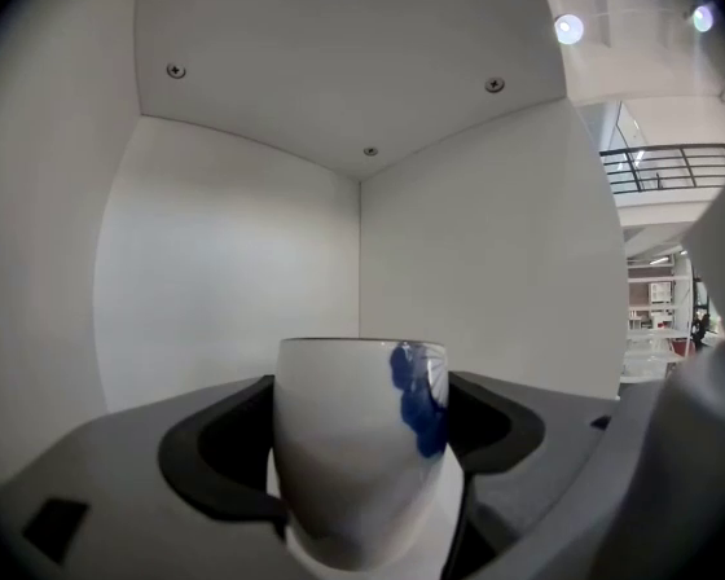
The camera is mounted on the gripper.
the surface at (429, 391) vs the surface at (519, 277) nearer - the surface at (429, 391)
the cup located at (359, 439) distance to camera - 2.2 inches
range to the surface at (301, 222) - 7.6 inches
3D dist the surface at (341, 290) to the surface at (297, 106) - 7.4 inches
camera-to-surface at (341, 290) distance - 9.0 inches
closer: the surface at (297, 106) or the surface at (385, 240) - the surface at (297, 106)
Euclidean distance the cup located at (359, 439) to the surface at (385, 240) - 7.6 inches
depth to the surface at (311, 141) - 6.4 inches
